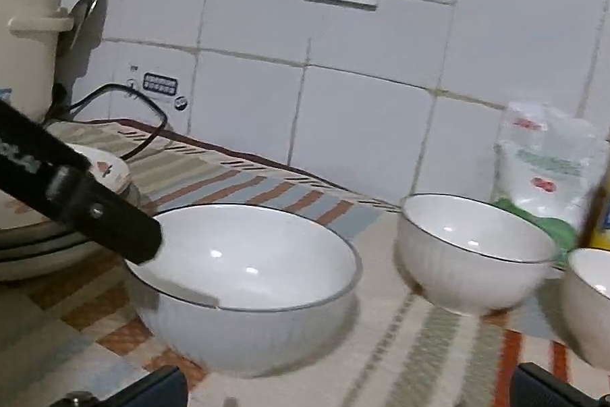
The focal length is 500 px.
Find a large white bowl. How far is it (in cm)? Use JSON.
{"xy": [475, 258], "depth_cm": 30.1}
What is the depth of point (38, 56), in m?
0.553
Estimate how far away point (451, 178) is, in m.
0.530
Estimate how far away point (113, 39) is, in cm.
62.2
